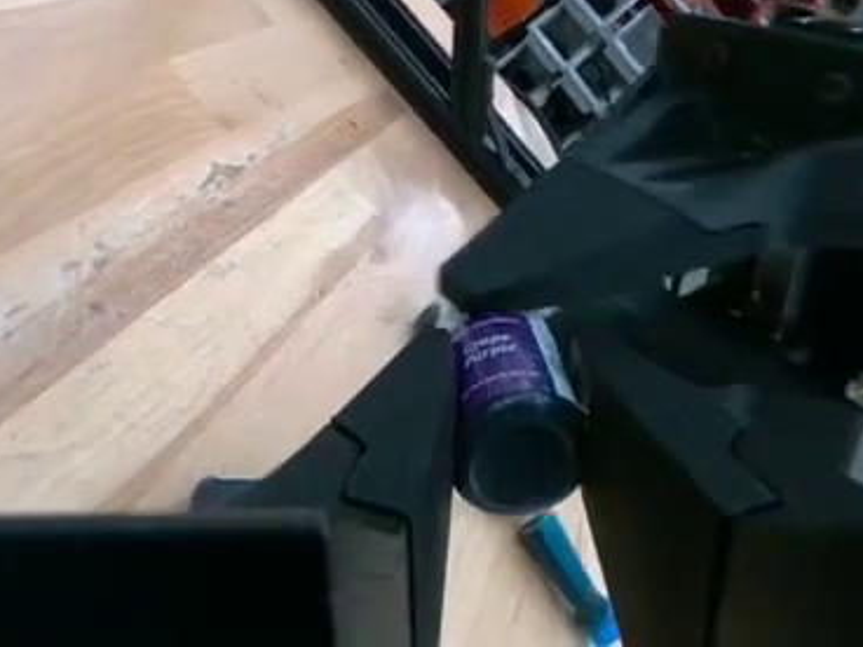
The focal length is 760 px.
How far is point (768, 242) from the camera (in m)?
0.125
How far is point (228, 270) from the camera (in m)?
0.333
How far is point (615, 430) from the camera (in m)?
0.083
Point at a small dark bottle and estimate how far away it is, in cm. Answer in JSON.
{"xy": [517, 402], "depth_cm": 9.2}
